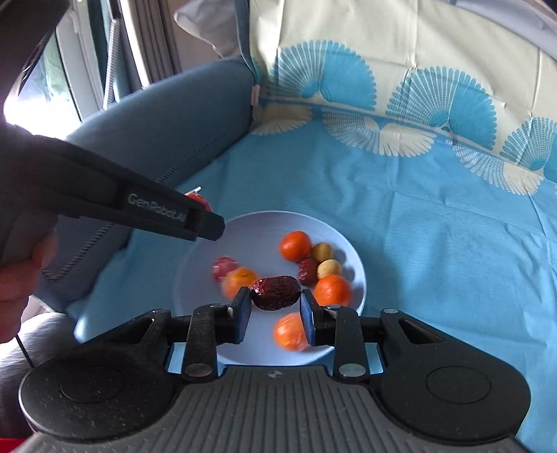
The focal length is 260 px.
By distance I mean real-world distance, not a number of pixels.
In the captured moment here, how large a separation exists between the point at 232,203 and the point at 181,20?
0.57 meters

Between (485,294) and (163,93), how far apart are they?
0.59 metres

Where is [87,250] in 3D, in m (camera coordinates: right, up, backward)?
(-0.243, -0.021, -0.271)

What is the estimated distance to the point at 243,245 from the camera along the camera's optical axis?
31.0cm

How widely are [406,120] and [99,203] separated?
1.930 ft

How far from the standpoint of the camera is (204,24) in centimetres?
52.0

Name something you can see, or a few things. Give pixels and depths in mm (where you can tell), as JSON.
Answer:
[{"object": "dark blue sofa armrest", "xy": [157, 115], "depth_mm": 369}, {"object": "dark red date", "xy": [277, 293], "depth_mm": 123}, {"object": "red fruit", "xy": [199, 199]}, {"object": "pale blue plate", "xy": [265, 227], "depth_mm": 323}]

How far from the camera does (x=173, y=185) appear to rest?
414mm

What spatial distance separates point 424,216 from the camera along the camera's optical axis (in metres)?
0.34

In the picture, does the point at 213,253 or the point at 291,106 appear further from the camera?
the point at 291,106

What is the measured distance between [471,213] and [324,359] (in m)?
0.32

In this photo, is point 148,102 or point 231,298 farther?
point 148,102

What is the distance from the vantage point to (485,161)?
41.0 centimetres

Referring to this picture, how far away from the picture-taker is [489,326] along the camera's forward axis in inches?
8.07

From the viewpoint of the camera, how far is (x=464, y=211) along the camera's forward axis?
0.33 meters

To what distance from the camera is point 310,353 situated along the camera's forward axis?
0.684 ft

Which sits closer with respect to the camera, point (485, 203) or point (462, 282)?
point (462, 282)

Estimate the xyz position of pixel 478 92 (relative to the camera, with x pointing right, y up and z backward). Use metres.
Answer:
(0.433, 0.302, -0.369)
